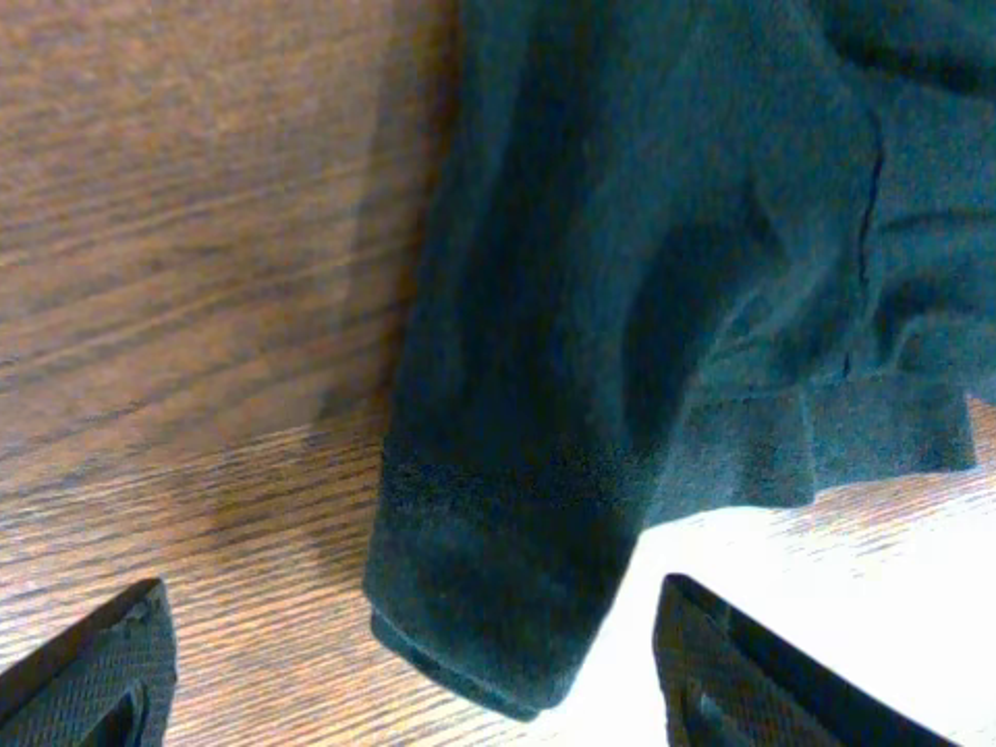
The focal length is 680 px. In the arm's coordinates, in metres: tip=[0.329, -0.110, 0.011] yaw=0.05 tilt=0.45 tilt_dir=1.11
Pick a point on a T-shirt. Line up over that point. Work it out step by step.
T-shirt: at (752, 260)
Going straight down, the gripper lands at: (385, 562)
Offset right in the picture ≈ 0.070 m
Offset up in the picture ≈ 0.054 m
Picture right, in the arm's axes = (cos(yaw), sin(yaw)) = (cos(0.05), sin(0.05)) = (0.999, 0.050)
Picture up, in the arm's axes = (-sin(yaw), cos(yaw)) = (-0.050, 0.999)
Move = offset right × picture right + offset up × picture up = 0.070 × (0.999, 0.050) + 0.054 × (-0.050, 0.999) = (0.067, 0.057) m
Goal = tip + move = (0.329, -0.110) + (0.067, 0.057) = (0.396, -0.053) m
Distance to move = √(0.067² + 0.057²) = 0.088 m
Lined up to begin with (within 0.02 m)? 0.088 ≥ 0.02, so no
